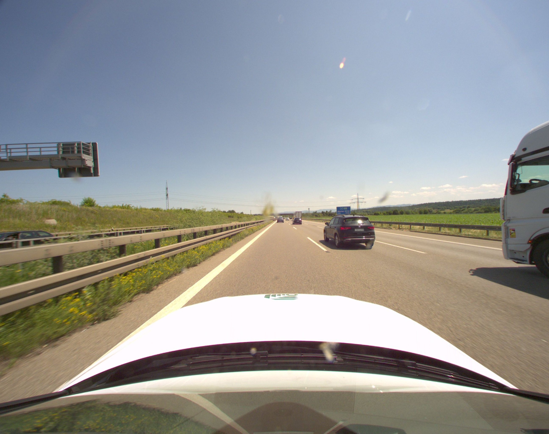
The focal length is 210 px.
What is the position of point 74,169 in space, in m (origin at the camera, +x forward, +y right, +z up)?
(17.59, -17.45, 3.88)

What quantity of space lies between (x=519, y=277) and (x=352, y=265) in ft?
12.2

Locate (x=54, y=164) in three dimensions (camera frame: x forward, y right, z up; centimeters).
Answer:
(1670, -1820, 409)

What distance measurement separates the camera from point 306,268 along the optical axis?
602cm

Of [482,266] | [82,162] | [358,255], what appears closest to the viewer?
[482,266]

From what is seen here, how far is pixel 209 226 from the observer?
32.8 feet

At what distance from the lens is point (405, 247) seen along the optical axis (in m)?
9.59

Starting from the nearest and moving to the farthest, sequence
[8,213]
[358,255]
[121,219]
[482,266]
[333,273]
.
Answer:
[333,273] → [482,266] → [358,255] → [8,213] → [121,219]

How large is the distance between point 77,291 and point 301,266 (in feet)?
16.3

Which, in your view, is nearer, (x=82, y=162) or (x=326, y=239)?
(x=326, y=239)

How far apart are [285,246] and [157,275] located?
6.90 meters

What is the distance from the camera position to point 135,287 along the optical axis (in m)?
3.97

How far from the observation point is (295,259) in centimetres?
733

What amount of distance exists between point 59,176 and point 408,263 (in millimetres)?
26067

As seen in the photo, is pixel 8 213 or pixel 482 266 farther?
pixel 8 213

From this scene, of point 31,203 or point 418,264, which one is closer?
point 418,264

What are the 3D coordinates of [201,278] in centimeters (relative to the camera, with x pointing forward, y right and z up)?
(515, -192, -154)

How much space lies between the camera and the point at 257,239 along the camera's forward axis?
45.7ft

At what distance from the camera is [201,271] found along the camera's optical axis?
571 cm

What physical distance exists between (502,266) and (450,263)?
4.18 ft

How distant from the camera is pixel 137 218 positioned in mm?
43338

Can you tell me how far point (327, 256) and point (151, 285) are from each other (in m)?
5.65

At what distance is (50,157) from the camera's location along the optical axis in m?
16.6
